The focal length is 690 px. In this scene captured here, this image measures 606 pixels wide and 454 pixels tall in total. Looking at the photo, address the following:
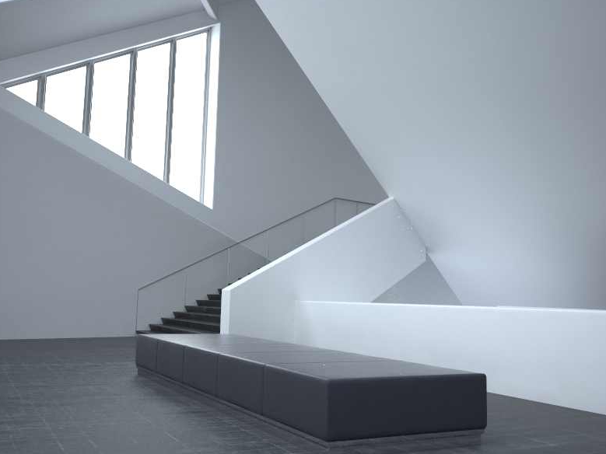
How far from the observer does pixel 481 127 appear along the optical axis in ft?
37.5

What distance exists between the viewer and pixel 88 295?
706 inches

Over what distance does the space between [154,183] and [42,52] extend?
4466 millimetres

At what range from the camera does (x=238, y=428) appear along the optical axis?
6.09 metres

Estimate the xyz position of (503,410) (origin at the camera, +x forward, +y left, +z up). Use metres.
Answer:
(7.40, -2.15, -1.96)

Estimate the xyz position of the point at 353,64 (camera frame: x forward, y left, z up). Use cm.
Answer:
(1306, -96, 309)

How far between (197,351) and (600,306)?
363 inches

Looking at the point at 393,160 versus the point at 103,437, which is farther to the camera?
the point at 393,160

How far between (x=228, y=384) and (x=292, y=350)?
1132 mm

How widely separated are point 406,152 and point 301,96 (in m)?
9.65

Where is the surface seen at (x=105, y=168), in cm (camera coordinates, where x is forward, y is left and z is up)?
(1845, 527, 157)

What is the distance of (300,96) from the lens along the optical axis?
76.9ft

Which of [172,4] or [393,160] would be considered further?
[172,4]

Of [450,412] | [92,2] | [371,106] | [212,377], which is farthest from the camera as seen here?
[92,2]

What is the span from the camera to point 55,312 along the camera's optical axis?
17.3 metres

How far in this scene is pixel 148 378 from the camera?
9.45m

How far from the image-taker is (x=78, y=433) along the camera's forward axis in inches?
226

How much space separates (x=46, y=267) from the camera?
56.6 ft

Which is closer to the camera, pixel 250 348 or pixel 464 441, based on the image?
pixel 464 441

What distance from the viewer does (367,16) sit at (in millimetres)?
11258

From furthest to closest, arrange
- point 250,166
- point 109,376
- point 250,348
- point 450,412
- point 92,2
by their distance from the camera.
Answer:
point 250,166, point 92,2, point 109,376, point 250,348, point 450,412

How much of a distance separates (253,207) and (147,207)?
3742mm

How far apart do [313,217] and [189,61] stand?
6591mm
